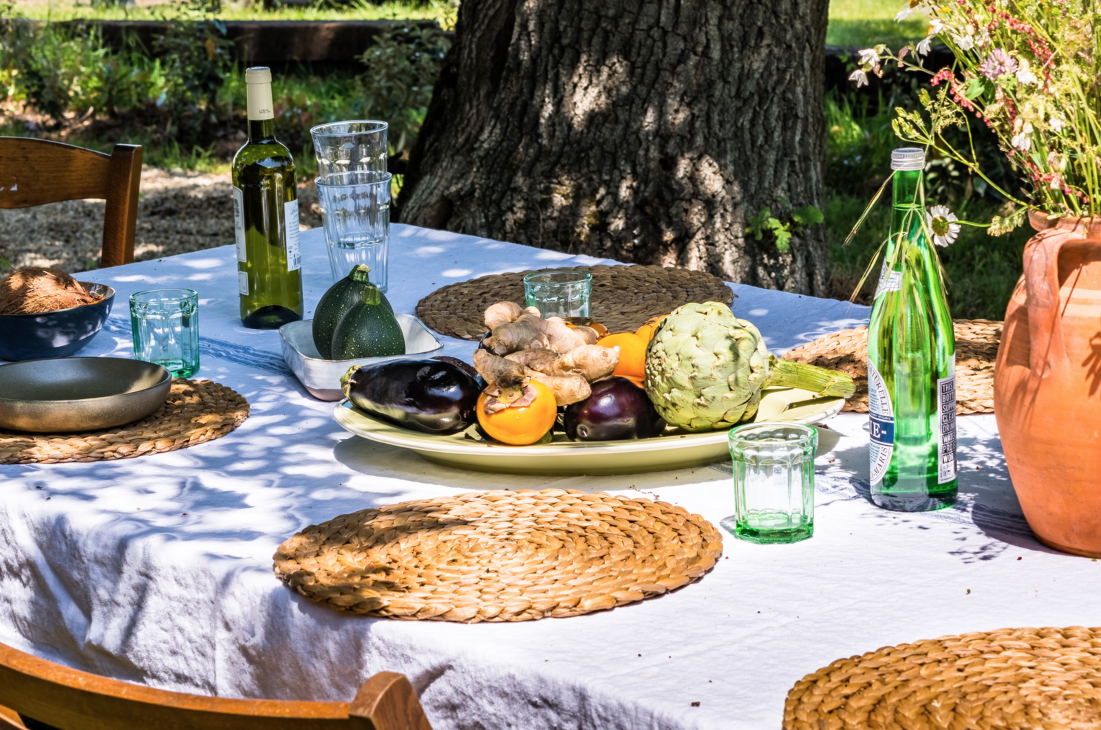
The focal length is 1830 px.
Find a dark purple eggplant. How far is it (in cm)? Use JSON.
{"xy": [415, 394], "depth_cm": 158.8}
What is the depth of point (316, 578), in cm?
136.8
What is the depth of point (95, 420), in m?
1.679
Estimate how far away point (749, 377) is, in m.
1.545
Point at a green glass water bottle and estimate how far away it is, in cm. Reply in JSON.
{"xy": [911, 359], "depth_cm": 145.3}
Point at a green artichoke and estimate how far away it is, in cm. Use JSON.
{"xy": [720, 370], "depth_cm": 153.1}
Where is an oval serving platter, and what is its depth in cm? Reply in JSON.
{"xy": [583, 454], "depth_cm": 154.1}
